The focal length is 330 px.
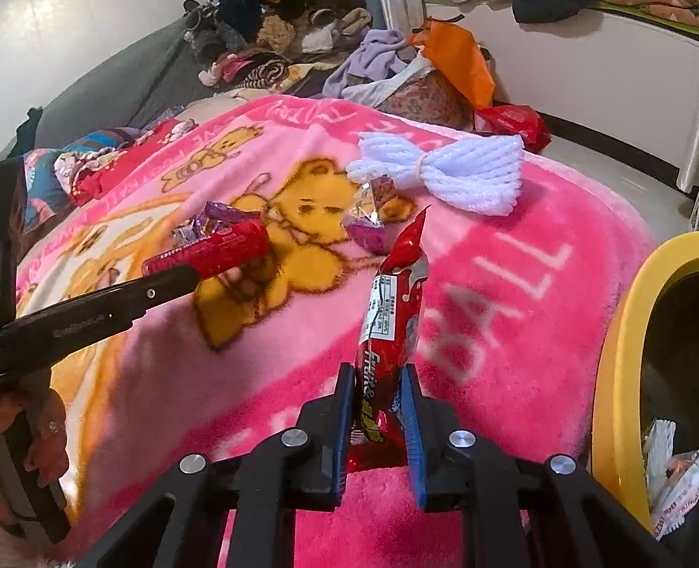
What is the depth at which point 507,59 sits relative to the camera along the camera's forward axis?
1135mm

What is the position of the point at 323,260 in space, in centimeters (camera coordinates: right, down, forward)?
(-1.8, -1.6, 23.2)

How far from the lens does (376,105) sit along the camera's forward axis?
1.208 m

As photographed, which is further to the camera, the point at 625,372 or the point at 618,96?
the point at 618,96

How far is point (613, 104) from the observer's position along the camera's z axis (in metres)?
0.850

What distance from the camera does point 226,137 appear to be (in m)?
0.576

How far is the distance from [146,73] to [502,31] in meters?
1.931

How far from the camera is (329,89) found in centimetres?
128.6

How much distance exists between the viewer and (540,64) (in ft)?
3.337

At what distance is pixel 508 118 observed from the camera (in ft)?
3.745

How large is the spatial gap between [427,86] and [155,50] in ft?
5.375

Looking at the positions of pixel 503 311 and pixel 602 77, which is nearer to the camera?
pixel 503 311

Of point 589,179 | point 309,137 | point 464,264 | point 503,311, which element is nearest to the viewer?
point 503,311

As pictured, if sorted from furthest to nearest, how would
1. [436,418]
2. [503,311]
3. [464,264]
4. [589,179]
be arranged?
[589,179], [464,264], [503,311], [436,418]

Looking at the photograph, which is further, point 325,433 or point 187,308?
point 187,308

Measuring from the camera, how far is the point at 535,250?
0.185 metres

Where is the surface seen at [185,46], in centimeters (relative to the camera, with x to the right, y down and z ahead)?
(-100.9, -140.5, 141.9)

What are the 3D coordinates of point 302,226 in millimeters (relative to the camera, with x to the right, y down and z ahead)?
(-39, -46, 266)

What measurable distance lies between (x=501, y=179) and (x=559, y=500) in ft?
0.651

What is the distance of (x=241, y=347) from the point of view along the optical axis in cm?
19.5

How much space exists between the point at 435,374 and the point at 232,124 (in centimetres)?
67.7

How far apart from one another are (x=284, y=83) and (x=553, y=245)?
62.46 inches

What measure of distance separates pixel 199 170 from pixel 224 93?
52.40 inches
